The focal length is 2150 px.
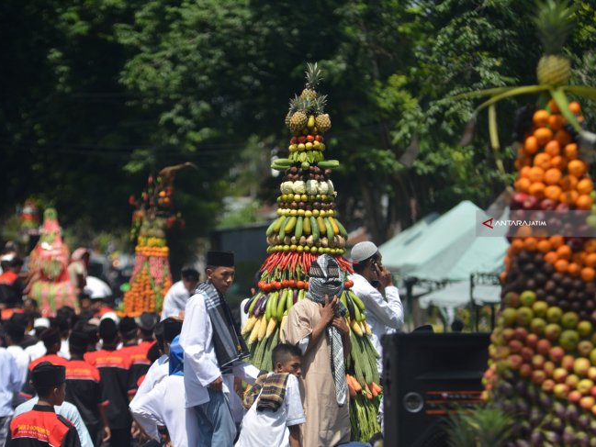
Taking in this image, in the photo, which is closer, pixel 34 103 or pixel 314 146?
pixel 314 146

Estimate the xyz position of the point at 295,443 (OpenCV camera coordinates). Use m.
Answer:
(-0.02, 1.51, 14.79)

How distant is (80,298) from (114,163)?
27536 mm

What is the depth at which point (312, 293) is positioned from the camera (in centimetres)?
1692

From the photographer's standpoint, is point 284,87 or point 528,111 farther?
point 284,87

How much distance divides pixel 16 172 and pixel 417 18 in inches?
1208

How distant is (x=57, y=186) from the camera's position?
219ft

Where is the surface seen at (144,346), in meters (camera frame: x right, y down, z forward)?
(-1.56, 1.25, 21.96)

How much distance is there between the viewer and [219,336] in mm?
16169

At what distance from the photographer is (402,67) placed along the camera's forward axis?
43.4 metres

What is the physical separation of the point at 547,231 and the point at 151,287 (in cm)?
2047

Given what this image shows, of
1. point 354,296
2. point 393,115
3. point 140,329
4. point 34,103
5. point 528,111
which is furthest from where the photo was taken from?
point 34,103

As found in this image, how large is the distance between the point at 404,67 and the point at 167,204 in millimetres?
11294

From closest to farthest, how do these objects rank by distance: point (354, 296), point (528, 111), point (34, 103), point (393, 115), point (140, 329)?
1. point (528, 111)
2. point (354, 296)
3. point (140, 329)
4. point (393, 115)
5. point (34, 103)

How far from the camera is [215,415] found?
16.0m

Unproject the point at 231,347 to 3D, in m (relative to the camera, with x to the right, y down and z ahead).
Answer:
(-0.50, 0.93, 16.23)

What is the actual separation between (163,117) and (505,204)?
4181cm

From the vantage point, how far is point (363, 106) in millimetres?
48853

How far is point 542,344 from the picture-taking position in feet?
34.0

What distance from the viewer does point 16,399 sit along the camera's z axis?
2216 centimetres

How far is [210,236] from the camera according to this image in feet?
238

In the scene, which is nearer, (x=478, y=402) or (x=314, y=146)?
(x=478, y=402)

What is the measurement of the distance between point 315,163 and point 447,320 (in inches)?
914
